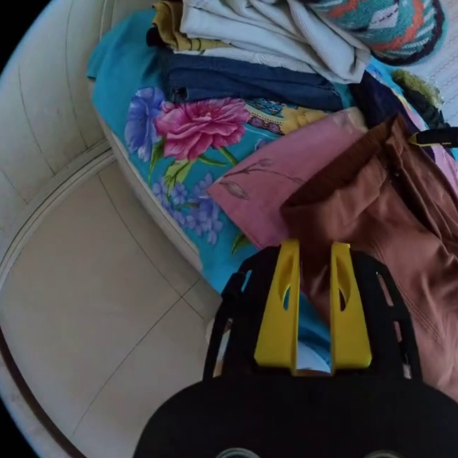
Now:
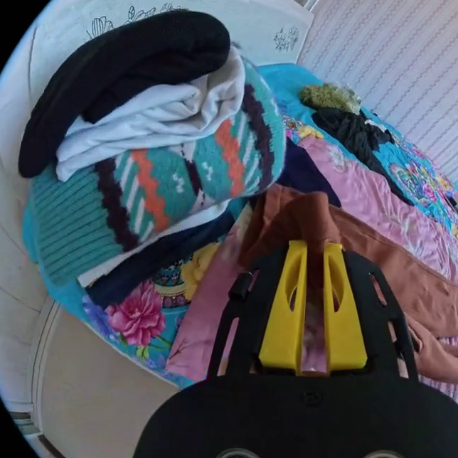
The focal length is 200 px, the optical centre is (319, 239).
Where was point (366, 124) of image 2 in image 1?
[445, 123]
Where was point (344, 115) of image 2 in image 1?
[429, 105]
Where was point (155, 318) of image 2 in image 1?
[229, 129]
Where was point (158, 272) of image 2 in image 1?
[255, 100]
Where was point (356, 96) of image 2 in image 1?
[441, 95]
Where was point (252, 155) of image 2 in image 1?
[430, 20]
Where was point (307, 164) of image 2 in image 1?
[405, 113]
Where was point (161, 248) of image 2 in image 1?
[275, 74]
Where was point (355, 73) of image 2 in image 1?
[440, 80]
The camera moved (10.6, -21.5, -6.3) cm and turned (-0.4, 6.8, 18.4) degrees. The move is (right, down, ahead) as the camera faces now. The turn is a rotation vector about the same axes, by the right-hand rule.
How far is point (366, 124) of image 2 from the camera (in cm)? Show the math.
Same point in image 1: (445, 123)
Lens distortion: too large to triangulate
Depth by eye ≈ 109.5 cm
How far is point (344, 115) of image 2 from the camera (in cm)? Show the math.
Same point in image 1: (429, 105)
Lens distortion: too large to triangulate
Depth by eye ≈ 96.0 cm
